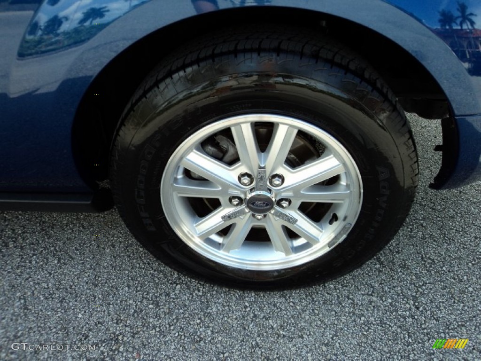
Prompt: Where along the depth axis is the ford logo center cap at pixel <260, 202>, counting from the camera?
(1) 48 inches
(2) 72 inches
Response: (1) 48 inches

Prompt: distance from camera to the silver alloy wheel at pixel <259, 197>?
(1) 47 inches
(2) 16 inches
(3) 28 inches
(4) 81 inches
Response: (1) 47 inches

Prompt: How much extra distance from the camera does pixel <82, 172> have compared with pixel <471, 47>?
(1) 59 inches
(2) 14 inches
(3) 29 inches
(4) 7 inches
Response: (4) 7 inches

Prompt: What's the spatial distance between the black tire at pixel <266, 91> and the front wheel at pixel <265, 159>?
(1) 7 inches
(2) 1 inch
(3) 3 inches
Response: (1) 7 inches

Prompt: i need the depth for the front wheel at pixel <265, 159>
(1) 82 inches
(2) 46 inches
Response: (2) 46 inches

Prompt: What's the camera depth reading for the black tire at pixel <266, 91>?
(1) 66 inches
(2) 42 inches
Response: (2) 42 inches

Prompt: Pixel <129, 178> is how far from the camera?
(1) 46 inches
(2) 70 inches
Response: (1) 46 inches

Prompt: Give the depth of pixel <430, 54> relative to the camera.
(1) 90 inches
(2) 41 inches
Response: (2) 41 inches

